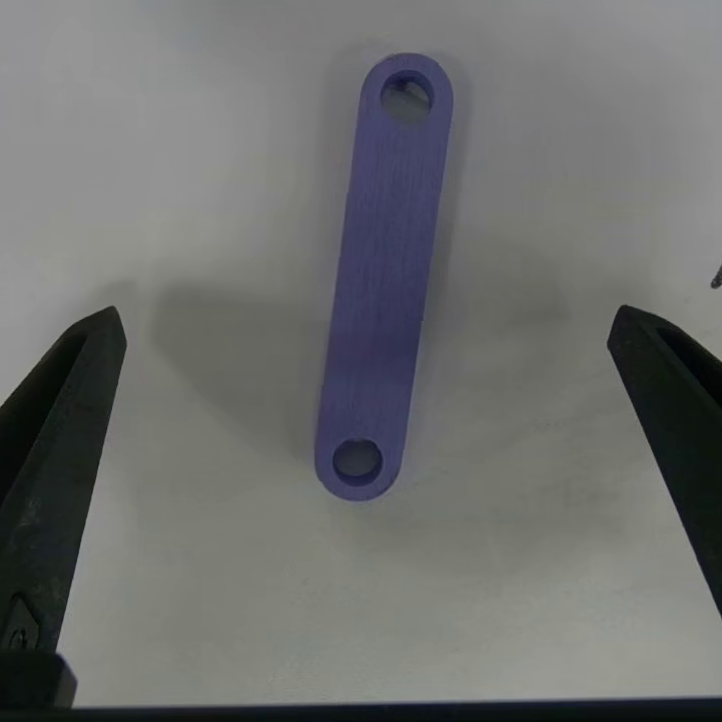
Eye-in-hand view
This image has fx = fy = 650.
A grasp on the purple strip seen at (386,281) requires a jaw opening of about 2 cm.
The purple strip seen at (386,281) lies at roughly 13 cm from the camera.
